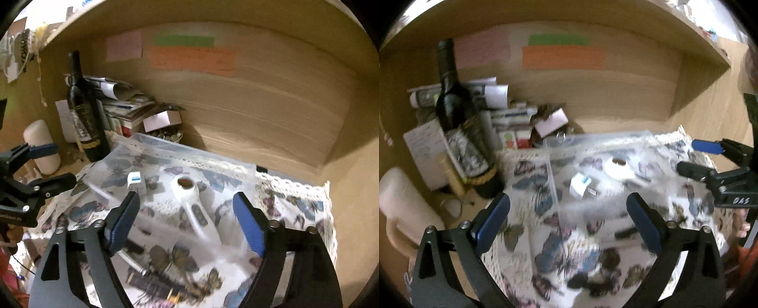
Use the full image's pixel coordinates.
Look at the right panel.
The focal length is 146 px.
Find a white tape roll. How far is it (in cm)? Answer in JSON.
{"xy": [617, 167], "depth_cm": 27.5}
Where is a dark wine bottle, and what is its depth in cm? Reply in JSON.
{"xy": [455, 111], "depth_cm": 14.9}
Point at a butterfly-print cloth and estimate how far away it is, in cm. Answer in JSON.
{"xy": [559, 239], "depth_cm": 19.2}
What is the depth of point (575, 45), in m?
0.282
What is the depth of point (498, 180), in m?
0.252
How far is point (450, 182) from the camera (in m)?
0.224
